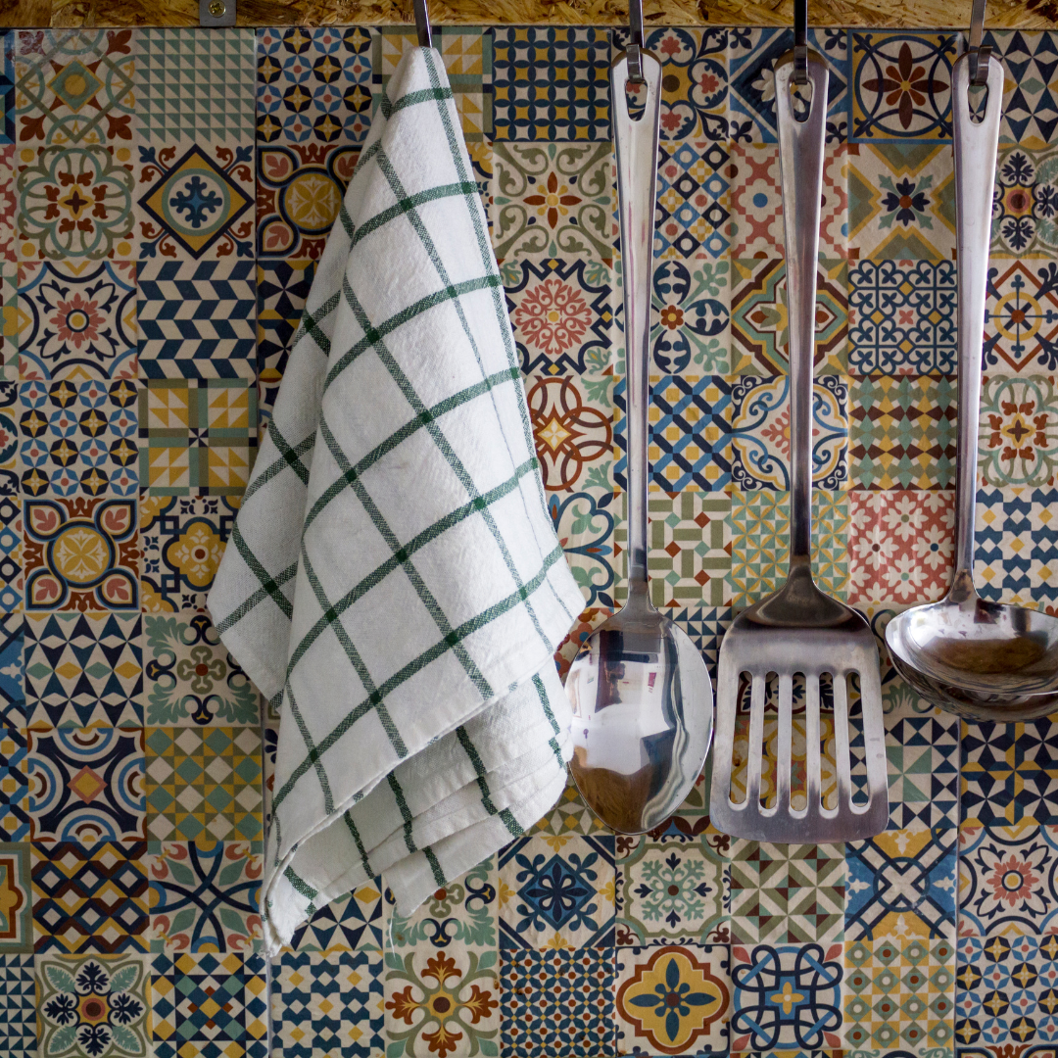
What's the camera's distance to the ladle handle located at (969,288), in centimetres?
Around 50.0 cm.
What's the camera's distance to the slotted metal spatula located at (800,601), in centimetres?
Around 51.1 cm.
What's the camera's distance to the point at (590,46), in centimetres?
Around 50.8 cm.
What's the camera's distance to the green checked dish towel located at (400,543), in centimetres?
Around 44.5 cm.
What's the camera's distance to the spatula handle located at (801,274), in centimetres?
Around 49.8 cm.
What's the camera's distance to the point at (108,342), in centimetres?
Around 51.5 cm.
